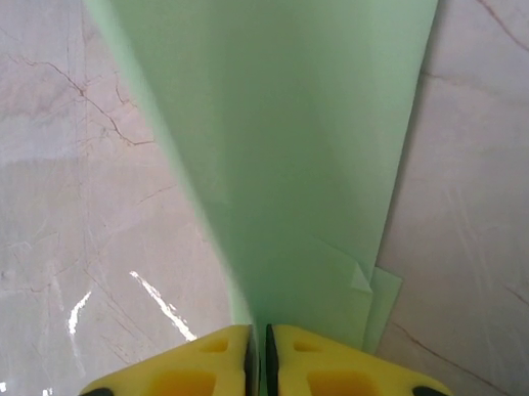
Operator: Fingertips: closer than 9.9 cm to the pale green paper at [270, 59]? Yes or no?
Robot: yes
